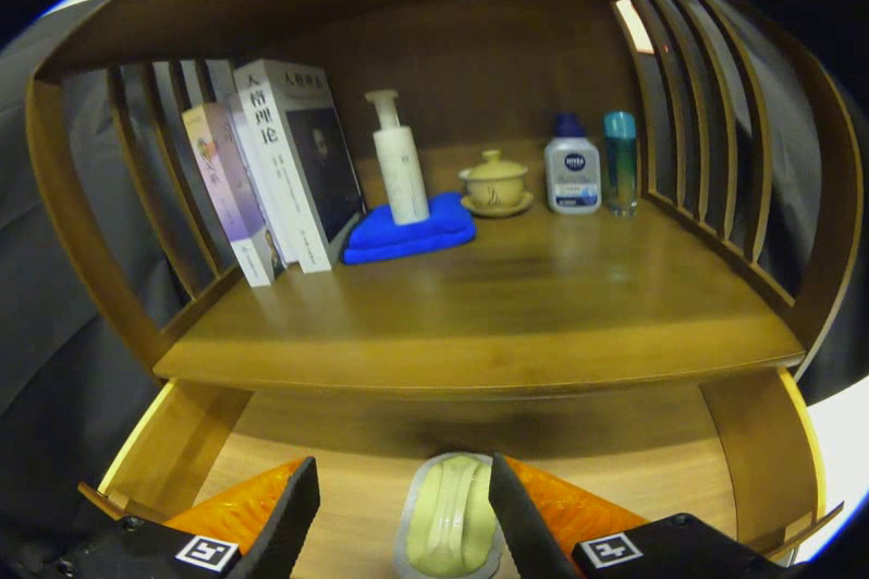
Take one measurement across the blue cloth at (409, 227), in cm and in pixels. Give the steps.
Real span ≈ 13.0 cm
Endpoints: (349, 239), (471, 215)
Span in pixels = √((471 − 349)² + (239 − 215)²) = 124 px
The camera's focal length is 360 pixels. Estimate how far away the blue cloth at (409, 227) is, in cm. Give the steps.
Distance = focal length × real span / span in pixels = 360 × 13.0 / 124 = 37.7 cm
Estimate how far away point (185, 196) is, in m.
0.31
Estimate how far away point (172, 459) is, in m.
0.26
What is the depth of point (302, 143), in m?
0.30
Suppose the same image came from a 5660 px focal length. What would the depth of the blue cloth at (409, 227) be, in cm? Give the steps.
Distance = focal length × real span / span in pixels = 5660 × 13.0 / 124 = 593.4 cm
